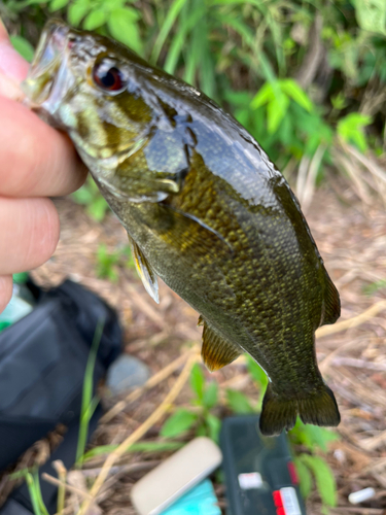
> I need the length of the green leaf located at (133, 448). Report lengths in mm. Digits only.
120
